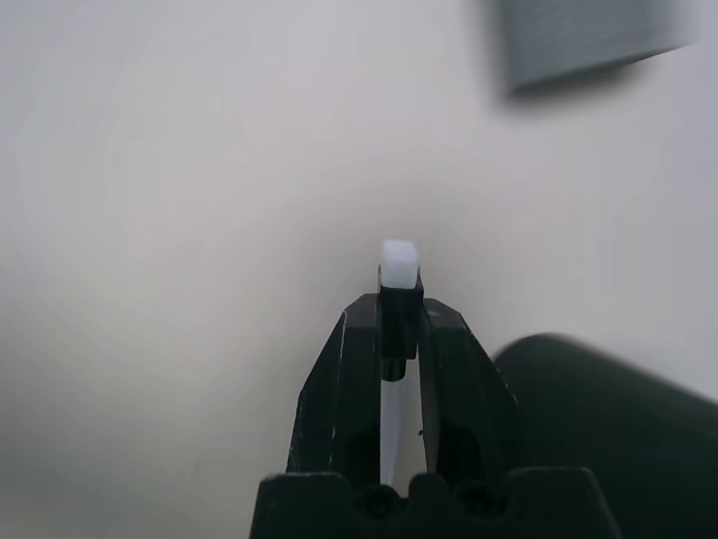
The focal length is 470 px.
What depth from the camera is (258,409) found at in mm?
186

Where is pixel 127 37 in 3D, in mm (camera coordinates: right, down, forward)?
(-78, -78, 157)

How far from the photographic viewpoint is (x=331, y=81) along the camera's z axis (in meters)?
0.172

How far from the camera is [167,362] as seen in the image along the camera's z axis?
177 millimetres

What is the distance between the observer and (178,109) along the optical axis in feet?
0.537

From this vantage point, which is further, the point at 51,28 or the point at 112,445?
the point at 112,445

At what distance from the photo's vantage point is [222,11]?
16.1 centimetres

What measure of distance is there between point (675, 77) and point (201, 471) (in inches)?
9.90

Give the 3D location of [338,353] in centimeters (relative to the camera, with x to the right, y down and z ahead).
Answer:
(-0.4, 1.8, 10.3)

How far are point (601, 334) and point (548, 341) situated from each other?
31 millimetres

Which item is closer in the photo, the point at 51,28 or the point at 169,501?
the point at 51,28

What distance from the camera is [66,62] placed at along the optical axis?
15.5 cm

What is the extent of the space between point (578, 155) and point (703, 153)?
0.191 ft

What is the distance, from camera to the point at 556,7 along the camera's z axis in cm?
15.7

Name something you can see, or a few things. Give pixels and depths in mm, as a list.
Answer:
- white-tipped pen (398, 265): 121 mm

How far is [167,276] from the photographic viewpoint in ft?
0.564

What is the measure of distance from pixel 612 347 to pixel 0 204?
24.8cm
